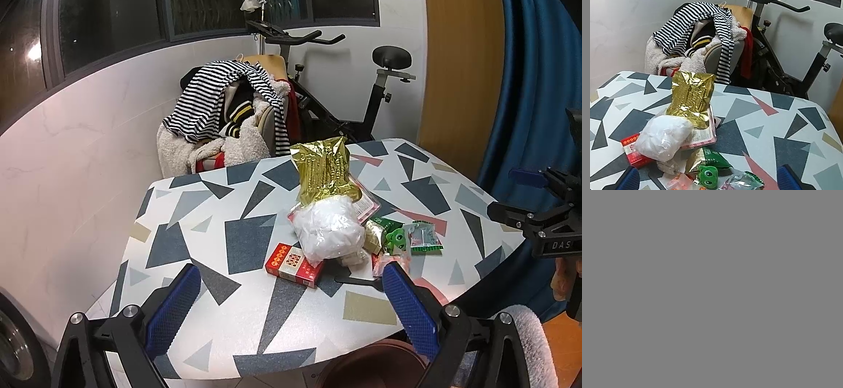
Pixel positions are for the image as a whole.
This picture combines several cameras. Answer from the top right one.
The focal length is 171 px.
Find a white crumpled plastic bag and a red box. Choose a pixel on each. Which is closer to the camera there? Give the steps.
White crumpled plastic bag: at (662, 138), depth ≈ 31.7 cm
Red box: at (633, 152), depth ≈ 36.5 cm
Compare the depths: 31.7 < 36.5
Closer: white crumpled plastic bag
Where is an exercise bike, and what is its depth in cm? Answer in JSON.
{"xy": [816, 68], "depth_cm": 81.9}
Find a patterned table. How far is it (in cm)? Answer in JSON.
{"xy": [792, 142], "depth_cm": 43.5}
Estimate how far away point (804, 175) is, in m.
0.346
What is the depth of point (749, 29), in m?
0.927
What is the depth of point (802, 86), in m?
0.956
